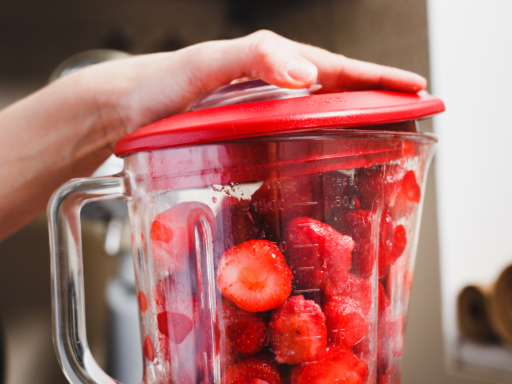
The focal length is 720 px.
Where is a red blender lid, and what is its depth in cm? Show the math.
Pixel: (281, 119)
Opposite edges: (115, 146), (439, 100)
Span in the image = √((439 - 115)² + (146 - 100)²) = 327 px
Real span ≈ 15.5 cm
Distance from the camera = focal length × real span / span in the image = 720 × 15.5 / 327 = 34.1 cm
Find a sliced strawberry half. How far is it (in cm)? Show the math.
Pixel: (255, 276)
Opposite edges: (219, 259), (289, 291)
Span in the image = √((289 - 219)² + (291 - 259)²) = 77 px
Real span ≈ 3.7 cm
Distance from the camera = focal length × real span / span in the image = 720 × 3.7 / 77 = 34.6 cm
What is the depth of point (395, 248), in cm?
38.1
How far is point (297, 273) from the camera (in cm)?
34.8
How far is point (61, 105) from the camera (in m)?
0.498
